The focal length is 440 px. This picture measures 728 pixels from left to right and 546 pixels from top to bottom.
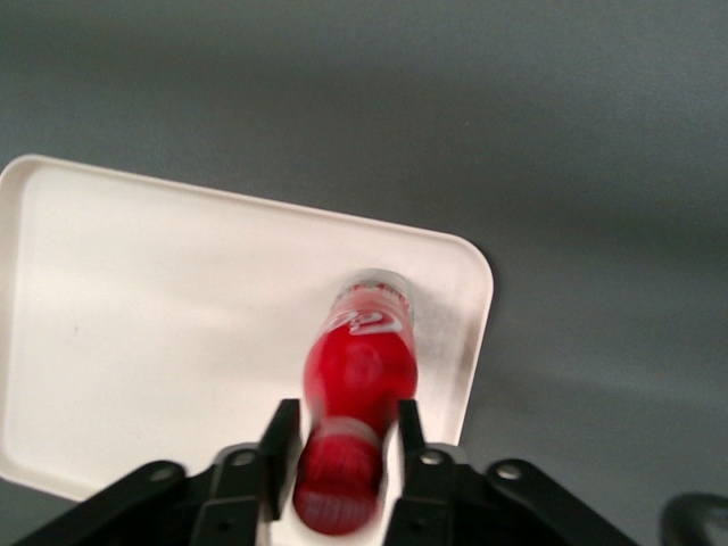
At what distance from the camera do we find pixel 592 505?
297 millimetres

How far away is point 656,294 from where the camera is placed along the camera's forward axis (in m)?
0.281

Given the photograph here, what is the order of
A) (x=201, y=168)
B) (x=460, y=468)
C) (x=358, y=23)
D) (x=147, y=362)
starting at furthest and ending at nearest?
(x=147, y=362)
(x=201, y=168)
(x=358, y=23)
(x=460, y=468)

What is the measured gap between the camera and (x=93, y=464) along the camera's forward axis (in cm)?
34.5

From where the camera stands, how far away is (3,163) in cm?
32.6

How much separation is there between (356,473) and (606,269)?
234mm

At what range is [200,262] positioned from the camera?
0.315m

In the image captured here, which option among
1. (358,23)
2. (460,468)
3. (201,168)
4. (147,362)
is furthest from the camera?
(147,362)

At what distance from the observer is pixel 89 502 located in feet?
0.307

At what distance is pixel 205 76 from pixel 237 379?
0.213 meters

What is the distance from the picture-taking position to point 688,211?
27.2 cm

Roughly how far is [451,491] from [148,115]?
313 millimetres

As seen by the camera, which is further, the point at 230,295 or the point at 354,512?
the point at 230,295

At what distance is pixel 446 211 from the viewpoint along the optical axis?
0.951 ft

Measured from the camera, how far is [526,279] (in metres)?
0.289

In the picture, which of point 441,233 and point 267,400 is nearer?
point 441,233

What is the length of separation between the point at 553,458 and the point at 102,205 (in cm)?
36.9

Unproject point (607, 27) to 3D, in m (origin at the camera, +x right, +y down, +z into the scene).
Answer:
(0.143, -0.147, 0.259)

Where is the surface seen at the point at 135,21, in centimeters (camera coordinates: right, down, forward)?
(-15.9, -17.2, 29.6)

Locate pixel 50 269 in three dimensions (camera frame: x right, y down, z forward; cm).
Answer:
(-24.3, -0.4, 33.2)

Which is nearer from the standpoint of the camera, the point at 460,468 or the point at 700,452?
the point at 460,468

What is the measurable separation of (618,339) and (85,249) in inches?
15.08

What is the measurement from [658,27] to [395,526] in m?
0.309
